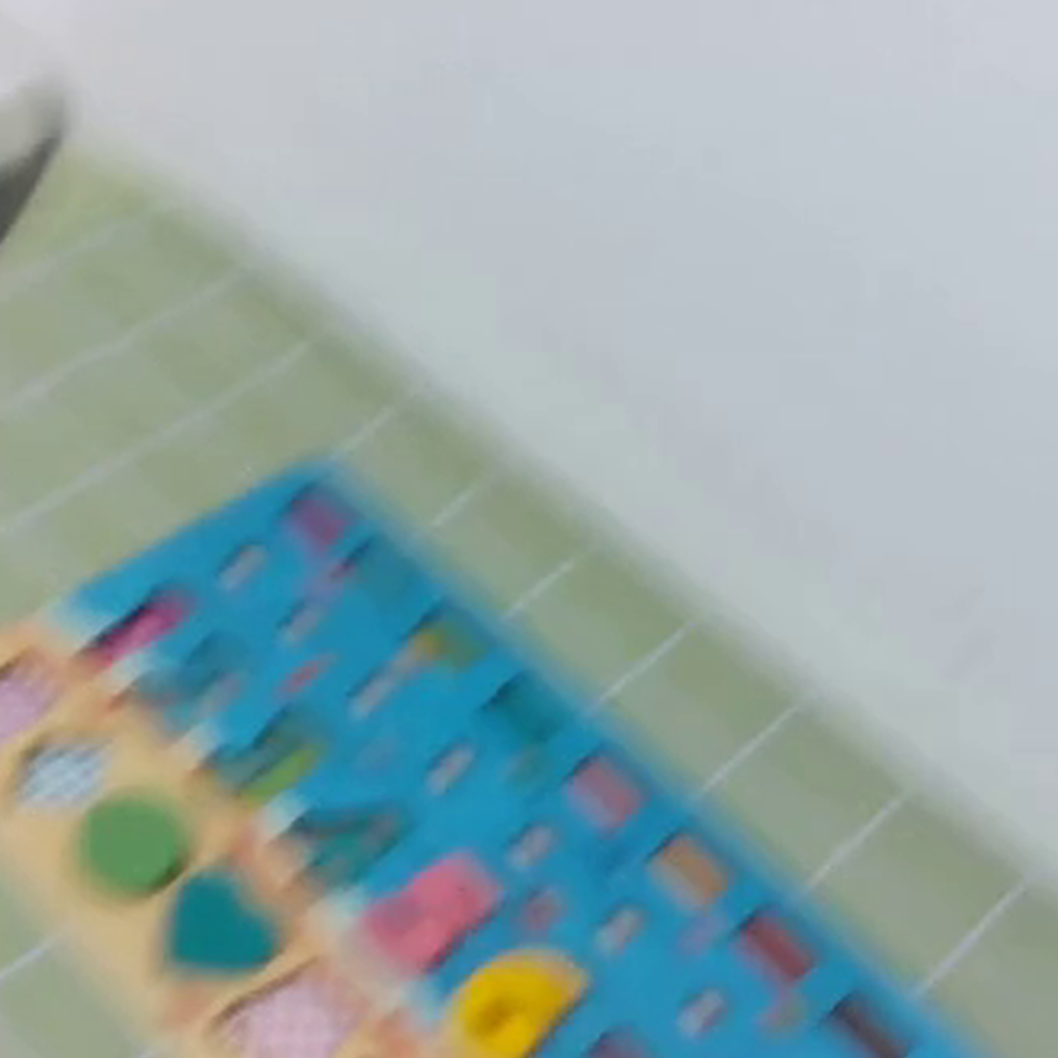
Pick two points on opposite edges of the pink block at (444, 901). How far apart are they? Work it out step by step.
True span ~ 4.1 cm
Edges: (385, 950), (482, 870)
Span in the image = sqrt((482 - 385)**2 + (950 - 870)**2) = 126 px
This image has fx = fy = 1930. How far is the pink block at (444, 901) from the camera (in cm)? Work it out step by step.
Distance = focal length * true span / span in the image = 1930 * 4.1 / 126 = 62.8 cm
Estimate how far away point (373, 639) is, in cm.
67.5
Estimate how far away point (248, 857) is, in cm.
61.2
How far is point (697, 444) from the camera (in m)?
0.67
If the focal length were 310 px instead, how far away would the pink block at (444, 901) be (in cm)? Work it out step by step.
Distance = focal length * true span / span in the image = 310 * 4.1 / 126 = 10.1 cm
